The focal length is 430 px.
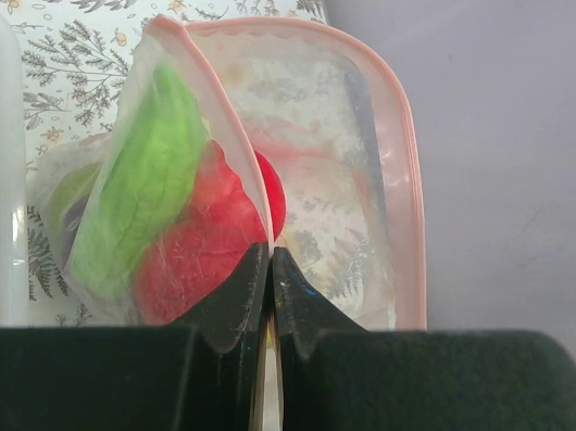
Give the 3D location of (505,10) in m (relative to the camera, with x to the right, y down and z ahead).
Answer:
(0.269, -0.254, 0.523)

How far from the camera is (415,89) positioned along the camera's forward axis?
626 millimetres

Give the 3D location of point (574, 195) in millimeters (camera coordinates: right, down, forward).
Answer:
(344, -24, 518)

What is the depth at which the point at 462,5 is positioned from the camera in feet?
1.825

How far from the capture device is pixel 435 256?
0.667 metres

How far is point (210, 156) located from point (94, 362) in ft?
0.401

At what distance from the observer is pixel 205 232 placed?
0.510 feet

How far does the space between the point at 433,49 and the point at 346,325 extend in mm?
605

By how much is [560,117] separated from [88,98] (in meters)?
0.530

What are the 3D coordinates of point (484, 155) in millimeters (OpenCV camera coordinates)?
(265, -81, 581)

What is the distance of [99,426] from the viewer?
1.13 inches

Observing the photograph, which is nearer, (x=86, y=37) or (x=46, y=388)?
(x=46, y=388)

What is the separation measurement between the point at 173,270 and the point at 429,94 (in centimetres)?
54.6

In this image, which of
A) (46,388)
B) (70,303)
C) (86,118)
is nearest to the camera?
(46,388)

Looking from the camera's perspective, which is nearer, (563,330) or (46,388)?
(46,388)

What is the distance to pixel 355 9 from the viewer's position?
0.665m

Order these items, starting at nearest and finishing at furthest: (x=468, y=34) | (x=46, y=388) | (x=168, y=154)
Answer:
(x=46, y=388) < (x=168, y=154) < (x=468, y=34)

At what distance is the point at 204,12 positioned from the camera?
1.658 ft

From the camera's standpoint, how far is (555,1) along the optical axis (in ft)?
1.598

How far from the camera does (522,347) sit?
0.033 metres

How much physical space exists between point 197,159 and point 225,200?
19 millimetres

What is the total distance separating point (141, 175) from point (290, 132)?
6.5cm

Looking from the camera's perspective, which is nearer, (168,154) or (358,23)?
(168,154)
